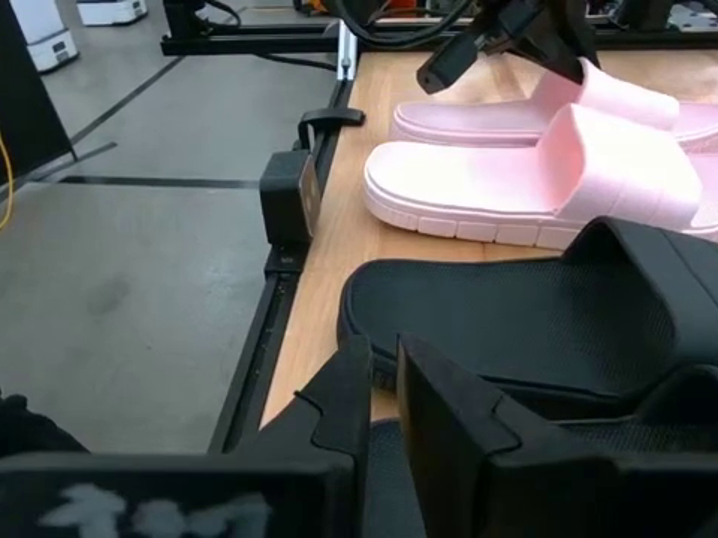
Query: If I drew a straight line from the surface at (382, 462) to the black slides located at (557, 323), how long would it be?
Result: About 4.3 inches
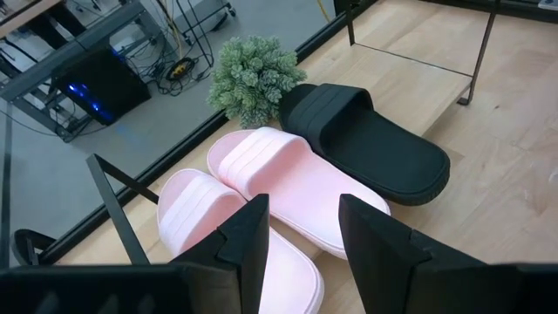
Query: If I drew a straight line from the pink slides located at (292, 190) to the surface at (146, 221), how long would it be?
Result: About 10.9 inches
